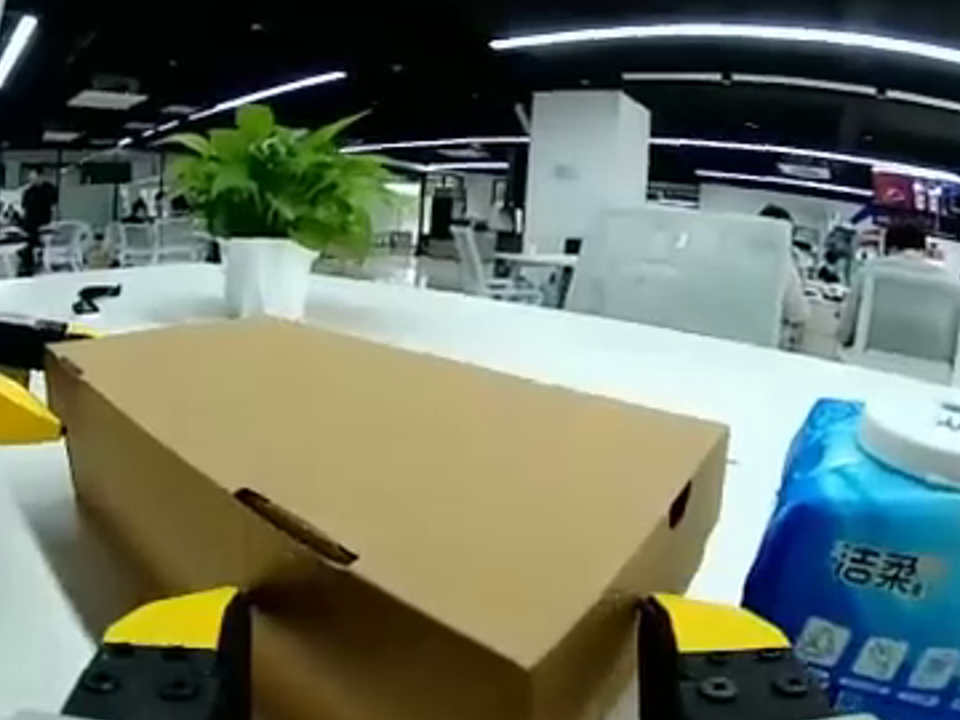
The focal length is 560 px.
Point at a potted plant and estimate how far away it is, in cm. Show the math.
Location: (278, 193)
Edge pixels: (217, 237), (379, 162)
Size in pixels = sqrt((379 - 217)**2 + (237 - 162)**2) = 179 px
Actual size ~ 27.1 cm
Depth = focal length * actual size / size in pixels = 560 * 27.1 / 179 = 84.8 cm
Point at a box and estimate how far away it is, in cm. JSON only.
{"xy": [444, 532], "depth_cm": 11.4}
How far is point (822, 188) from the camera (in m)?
4.543
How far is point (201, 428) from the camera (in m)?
0.162
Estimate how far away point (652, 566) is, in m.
0.120
